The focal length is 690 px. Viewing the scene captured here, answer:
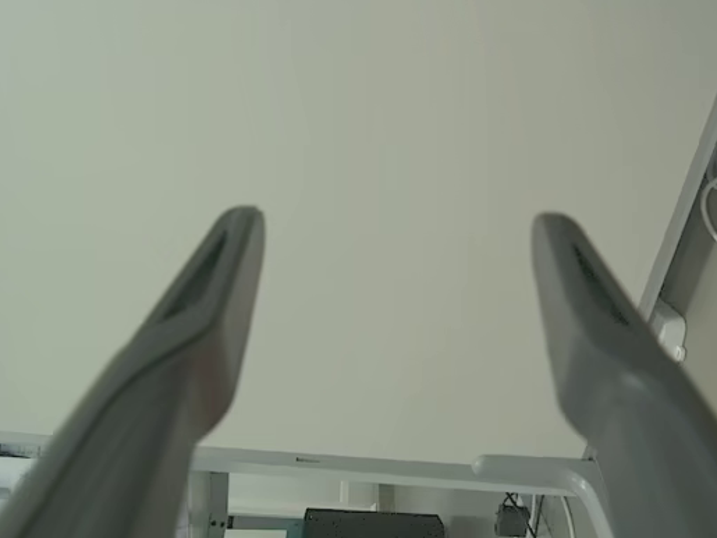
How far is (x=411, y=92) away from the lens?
73.8 cm

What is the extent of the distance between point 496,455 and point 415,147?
0.54 metres

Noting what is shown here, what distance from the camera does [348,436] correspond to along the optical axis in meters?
1.04

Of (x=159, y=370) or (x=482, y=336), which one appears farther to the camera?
(x=482, y=336)

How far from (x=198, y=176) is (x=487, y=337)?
0.44 metres

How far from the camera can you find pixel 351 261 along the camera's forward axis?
863 mm

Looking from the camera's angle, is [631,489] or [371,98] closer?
[631,489]

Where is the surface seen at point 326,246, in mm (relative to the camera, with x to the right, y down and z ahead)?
(-40, -29, 851)

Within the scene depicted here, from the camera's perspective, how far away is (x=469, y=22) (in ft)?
2.28

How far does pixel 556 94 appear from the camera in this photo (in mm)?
740

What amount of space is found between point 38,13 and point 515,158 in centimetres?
53.6

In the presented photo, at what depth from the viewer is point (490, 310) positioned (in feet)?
2.99

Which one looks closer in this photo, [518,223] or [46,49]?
[46,49]

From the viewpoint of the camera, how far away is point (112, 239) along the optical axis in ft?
2.77

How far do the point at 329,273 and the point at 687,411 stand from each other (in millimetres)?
810

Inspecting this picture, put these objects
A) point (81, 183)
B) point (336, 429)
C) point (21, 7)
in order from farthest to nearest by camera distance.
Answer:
point (336, 429), point (81, 183), point (21, 7)

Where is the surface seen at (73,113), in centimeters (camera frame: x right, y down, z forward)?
(-31.2, -17.0, 75.0)

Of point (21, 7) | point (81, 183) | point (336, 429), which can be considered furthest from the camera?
point (336, 429)

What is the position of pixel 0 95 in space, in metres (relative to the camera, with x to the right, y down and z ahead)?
(-0.386, -0.187, 0.738)

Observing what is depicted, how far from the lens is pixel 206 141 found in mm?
770

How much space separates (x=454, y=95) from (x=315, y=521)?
196.0 cm

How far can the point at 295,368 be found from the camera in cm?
96.3

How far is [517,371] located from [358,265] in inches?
11.36
